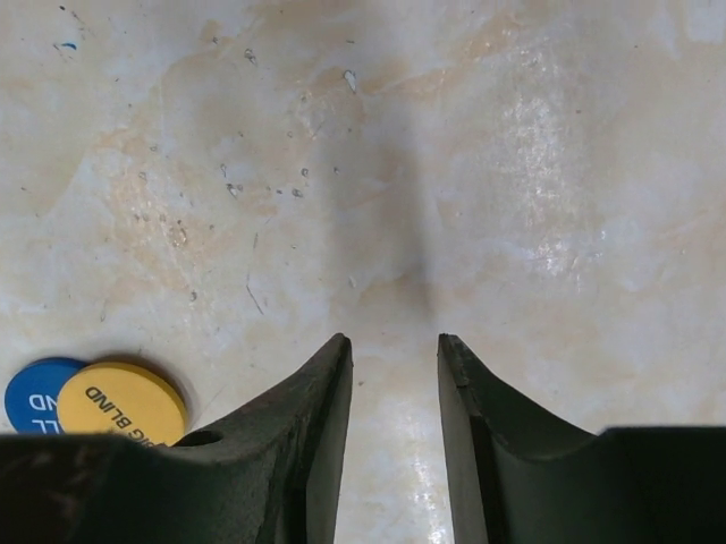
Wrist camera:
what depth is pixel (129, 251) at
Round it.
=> Approx. 18 cm.
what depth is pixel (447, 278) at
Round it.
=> Approx. 17 cm.
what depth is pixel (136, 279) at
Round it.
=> Approx. 18 cm.
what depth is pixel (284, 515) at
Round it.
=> Approx. 7 cm.
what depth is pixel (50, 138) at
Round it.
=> Approx. 16 cm.
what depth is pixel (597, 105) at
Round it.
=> Approx. 14 cm.
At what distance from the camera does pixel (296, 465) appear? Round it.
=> Approx. 7 cm.
